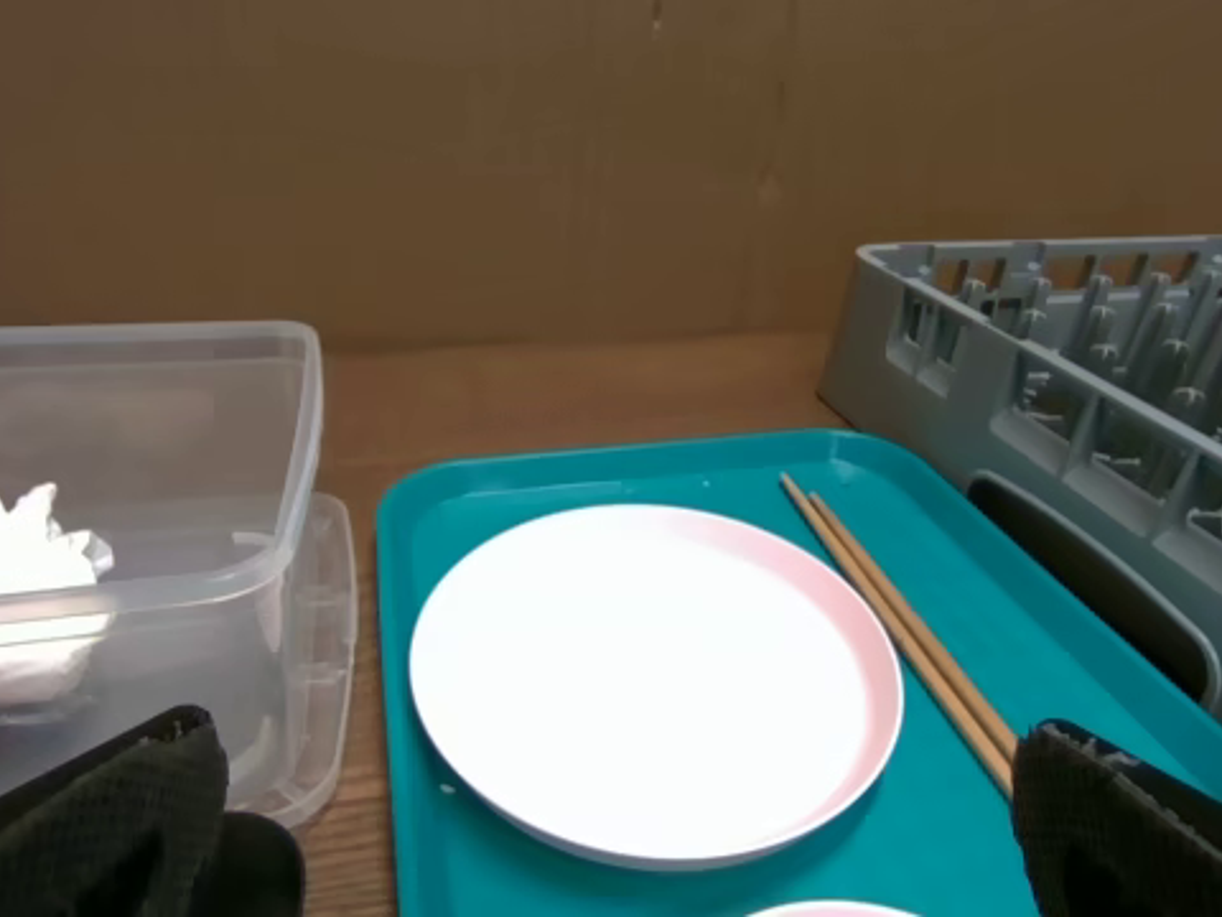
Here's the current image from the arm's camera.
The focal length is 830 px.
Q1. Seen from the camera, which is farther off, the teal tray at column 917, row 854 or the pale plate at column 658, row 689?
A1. The pale plate.

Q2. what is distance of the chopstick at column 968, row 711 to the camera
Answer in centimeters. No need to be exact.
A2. 32cm.

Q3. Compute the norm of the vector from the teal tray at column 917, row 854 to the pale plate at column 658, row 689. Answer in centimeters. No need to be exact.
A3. 11cm.

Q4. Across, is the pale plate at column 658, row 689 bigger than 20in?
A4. Nope.

